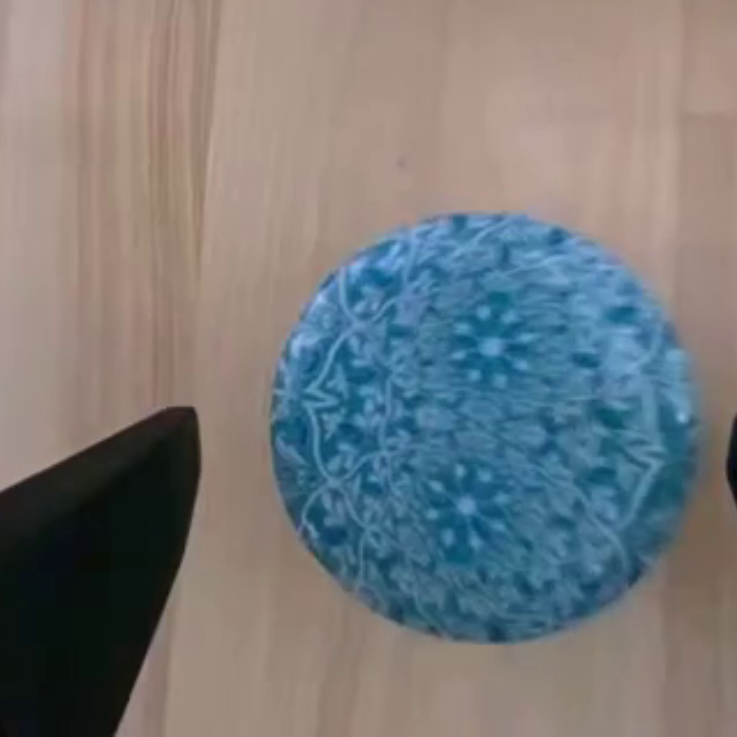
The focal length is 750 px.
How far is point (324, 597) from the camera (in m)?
0.143
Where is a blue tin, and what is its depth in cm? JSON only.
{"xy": [481, 423], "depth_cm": 10.4}
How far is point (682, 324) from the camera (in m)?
0.141
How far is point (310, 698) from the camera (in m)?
0.142
